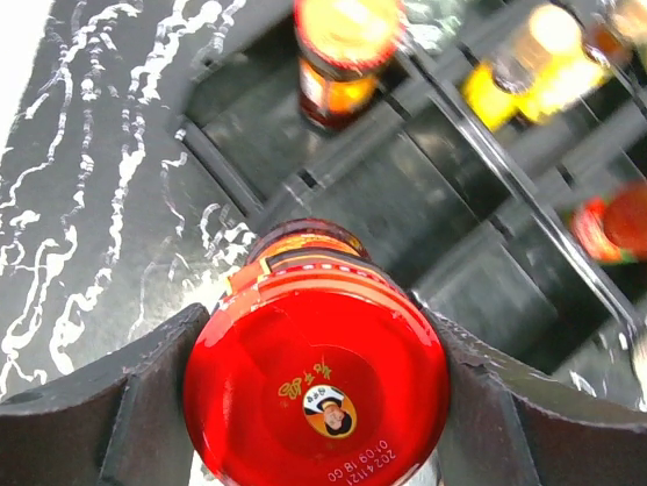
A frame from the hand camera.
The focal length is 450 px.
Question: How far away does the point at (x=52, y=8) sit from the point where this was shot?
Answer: It's about 16.6 in away.

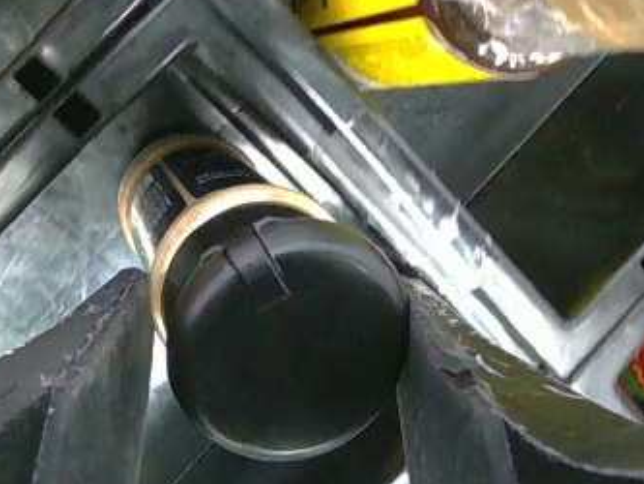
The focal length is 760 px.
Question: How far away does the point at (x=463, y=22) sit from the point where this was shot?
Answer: It's about 4.6 in away.

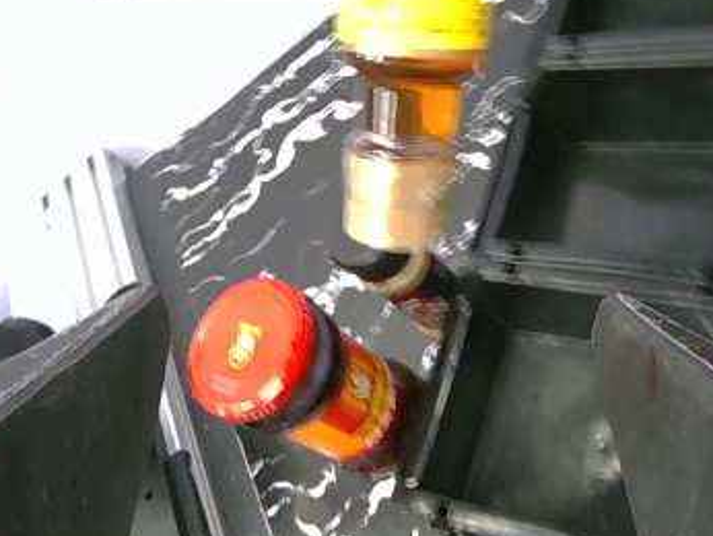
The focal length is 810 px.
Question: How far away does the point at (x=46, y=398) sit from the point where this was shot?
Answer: It's about 3.9 in away.

